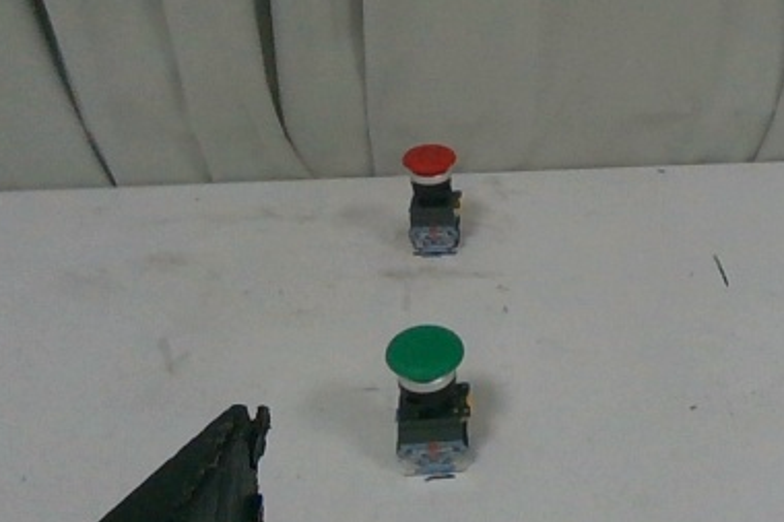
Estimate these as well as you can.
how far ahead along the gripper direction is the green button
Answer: Something like 0.239m.
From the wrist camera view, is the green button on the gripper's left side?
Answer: Yep.
